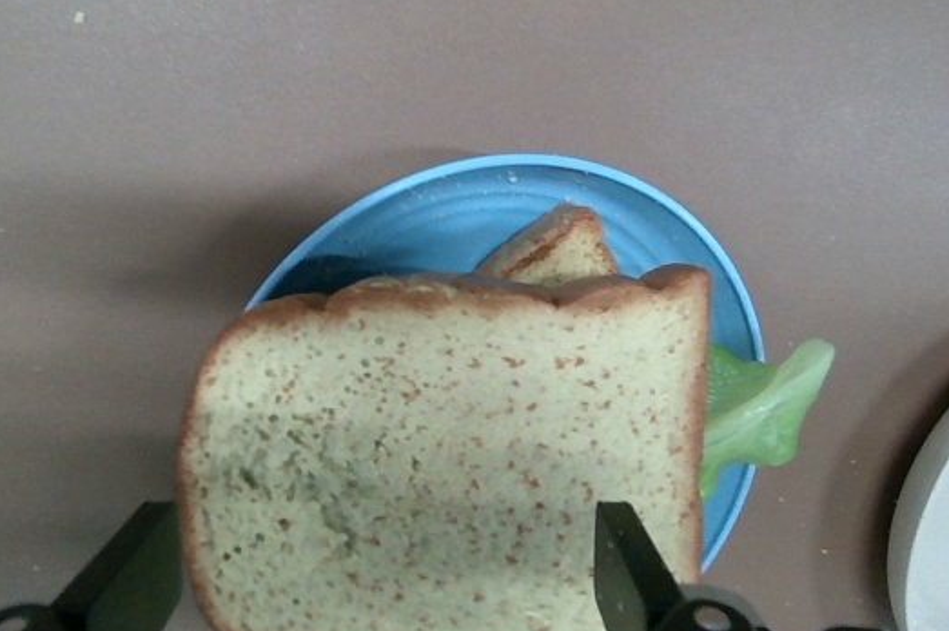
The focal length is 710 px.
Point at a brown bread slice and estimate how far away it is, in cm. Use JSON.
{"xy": [447, 470], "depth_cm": 18.3}
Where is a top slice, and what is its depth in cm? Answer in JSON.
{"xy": [387, 597], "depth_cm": 18.9}
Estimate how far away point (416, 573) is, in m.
0.188
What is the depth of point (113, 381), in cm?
21.8
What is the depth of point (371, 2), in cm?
21.4
